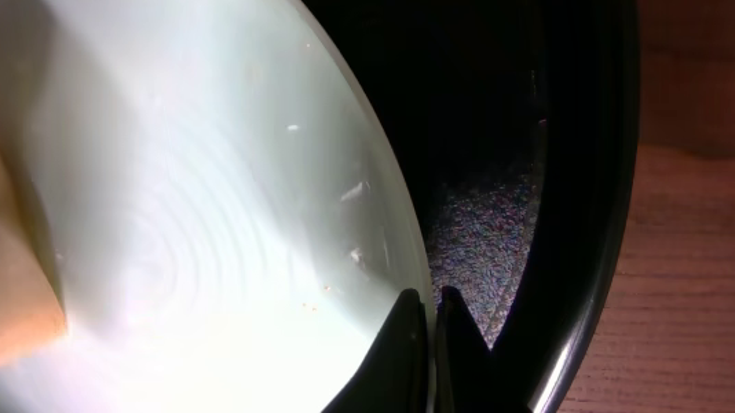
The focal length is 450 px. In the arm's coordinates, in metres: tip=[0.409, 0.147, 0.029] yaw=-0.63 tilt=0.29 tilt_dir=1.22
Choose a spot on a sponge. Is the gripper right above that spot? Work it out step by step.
Sponge: at (25, 315)
Spot straight below the gripper: (434, 265)
Error right in the picture ≈ -0.111 m
Error up in the picture ≈ -0.011 m
Picture right, in the arm's axes = (cos(yaw), sin(yaw)) = (cos(-0.63), sin(-0.63)) = (0.808, -0.589)
Picture up, in the arm's axes = (-sin(yaw), cos(yaw)) = (0.589, 0.808)
Move = error right × picture right + error up × picture up = -0.111 × (0.808, -0.589) + (-0.011) × (0.589, 0.808) = (-0.096, 0.056) m
Goal = tip + move = (0.409, 0.147) + (-0.096, 0.056) = (0.313, 0.203) m
Length of the move = √((-0.096)² + 0.056²) = 0.111 m
Lined up (within 0.02 m)? 0.111 ≥ 0.02, so no
